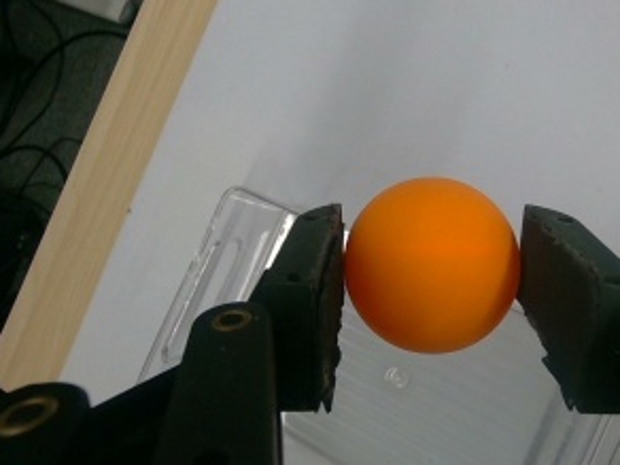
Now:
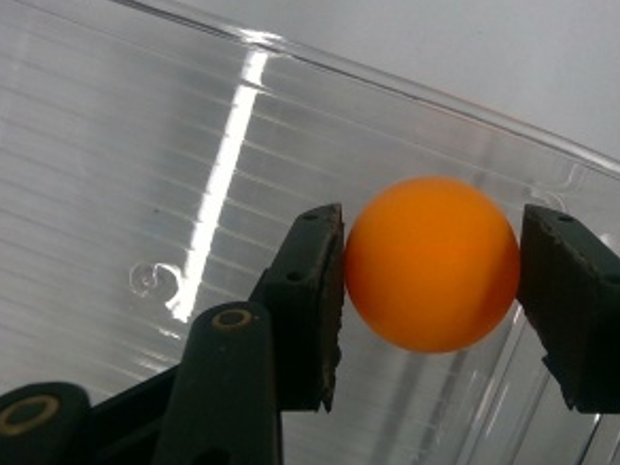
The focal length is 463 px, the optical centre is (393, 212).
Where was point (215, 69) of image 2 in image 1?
hidden
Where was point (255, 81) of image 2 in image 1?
hidden
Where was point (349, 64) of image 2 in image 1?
hidden
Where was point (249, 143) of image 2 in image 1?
hidden
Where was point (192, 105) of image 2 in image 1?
hidden
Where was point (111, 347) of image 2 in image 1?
[364, 410]
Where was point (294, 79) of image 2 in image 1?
hidden
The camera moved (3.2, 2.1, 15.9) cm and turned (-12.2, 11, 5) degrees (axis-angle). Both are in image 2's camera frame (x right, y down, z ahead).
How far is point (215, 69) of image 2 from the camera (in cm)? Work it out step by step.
In image 1: hidden, so can't triangulate
Depth by eye ≈ 15.9 cm
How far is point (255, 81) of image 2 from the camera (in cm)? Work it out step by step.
In image 1: hidden, so can't triangulate
Depth by eye ≈ 15.9 cm
